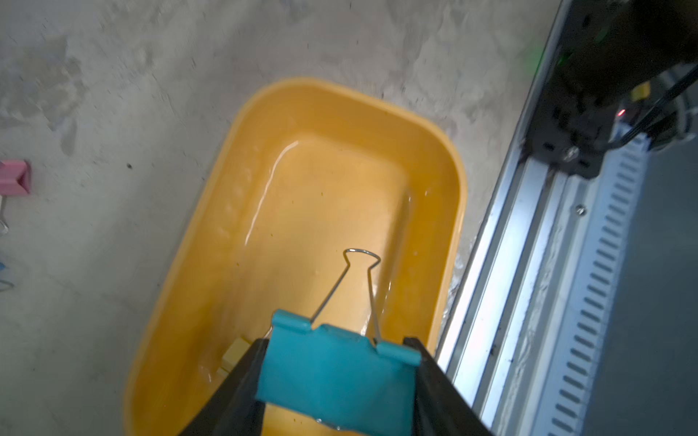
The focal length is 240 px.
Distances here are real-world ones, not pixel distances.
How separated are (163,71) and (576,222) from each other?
1.401 ft

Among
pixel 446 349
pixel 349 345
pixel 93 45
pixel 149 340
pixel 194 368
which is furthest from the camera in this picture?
pixel 93 45

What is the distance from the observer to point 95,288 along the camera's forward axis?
0.671ft

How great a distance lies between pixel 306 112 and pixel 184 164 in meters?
0.123

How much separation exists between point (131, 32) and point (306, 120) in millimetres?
205

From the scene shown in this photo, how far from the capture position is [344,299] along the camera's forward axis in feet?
0.695

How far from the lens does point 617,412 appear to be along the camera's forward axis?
0.199 metres

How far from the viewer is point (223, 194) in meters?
0.173

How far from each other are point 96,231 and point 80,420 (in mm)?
138

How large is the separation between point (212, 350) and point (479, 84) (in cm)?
34.7

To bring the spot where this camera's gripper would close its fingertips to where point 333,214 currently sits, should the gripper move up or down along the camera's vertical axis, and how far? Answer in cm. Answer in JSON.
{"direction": "up", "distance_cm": 4.8}

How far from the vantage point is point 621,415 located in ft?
0.648

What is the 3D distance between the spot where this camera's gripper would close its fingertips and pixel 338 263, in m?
0.121

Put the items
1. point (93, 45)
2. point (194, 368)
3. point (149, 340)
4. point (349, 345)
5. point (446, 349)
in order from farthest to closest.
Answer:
point (93, 45)
point (446, 349)
point (194, 368)
point (149, 340)
point (349, 345)

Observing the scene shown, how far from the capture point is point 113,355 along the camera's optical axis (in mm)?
197

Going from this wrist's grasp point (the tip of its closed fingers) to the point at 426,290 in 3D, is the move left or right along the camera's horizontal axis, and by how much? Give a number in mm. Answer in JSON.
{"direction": "right", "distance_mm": 64}

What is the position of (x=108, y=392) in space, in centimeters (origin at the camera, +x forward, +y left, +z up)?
(19.3, 18.1, -13.5)

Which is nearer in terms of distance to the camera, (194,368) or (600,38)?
(194,368)

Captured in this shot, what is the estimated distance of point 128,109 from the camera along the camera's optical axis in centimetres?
23.1

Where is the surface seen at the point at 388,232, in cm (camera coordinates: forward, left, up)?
(22.4, -4.7, -1.8)

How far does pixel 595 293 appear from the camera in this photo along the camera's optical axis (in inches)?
8.92

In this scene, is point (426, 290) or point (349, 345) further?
point (426, 290)

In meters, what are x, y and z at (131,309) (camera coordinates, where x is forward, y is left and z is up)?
(0.204, 0.172, -0.077)

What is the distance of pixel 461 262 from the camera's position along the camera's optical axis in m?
0.227

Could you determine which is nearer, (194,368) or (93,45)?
(194,368)

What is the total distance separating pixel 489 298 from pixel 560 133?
0.560ft

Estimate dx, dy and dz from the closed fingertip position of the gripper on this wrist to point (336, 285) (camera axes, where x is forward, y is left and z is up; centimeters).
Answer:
(11.7, 0.1, -0.9)
